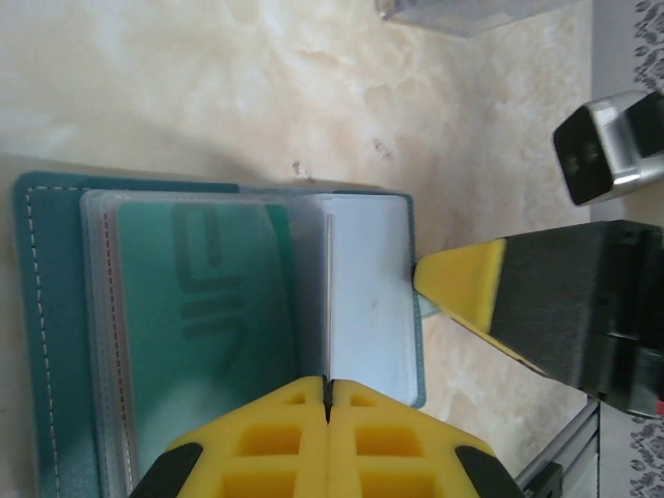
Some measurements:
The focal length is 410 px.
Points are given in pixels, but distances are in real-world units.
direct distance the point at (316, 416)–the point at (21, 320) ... 6.8 cm
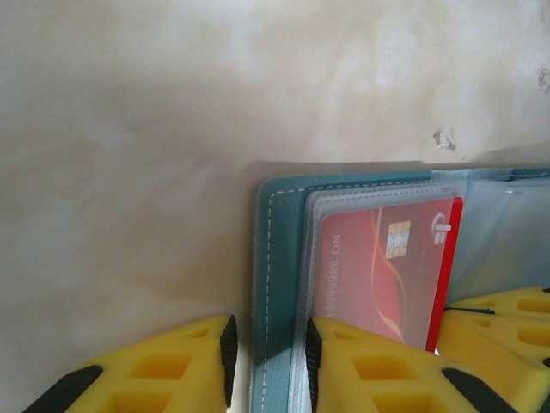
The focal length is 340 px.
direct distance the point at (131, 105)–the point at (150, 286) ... 4.1 cm
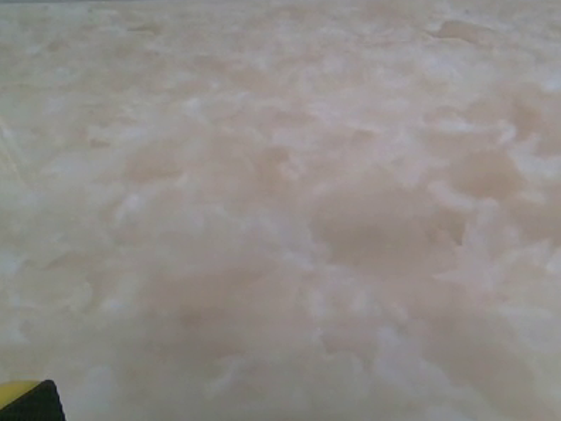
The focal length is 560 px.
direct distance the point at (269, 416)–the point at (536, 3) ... 35.4 cm
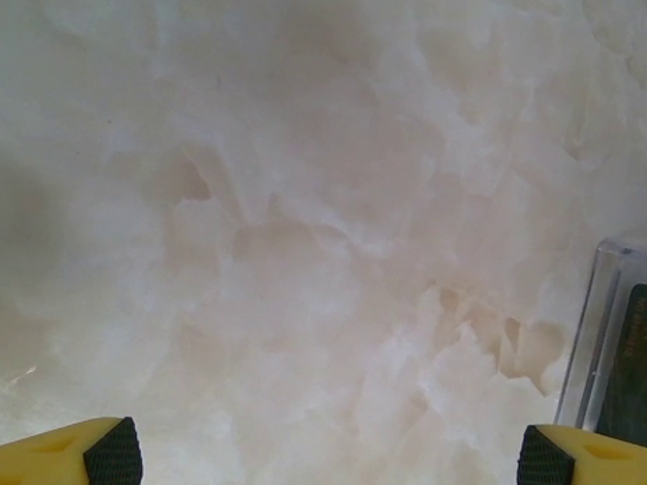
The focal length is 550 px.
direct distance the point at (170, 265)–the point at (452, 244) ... 9.2 cm
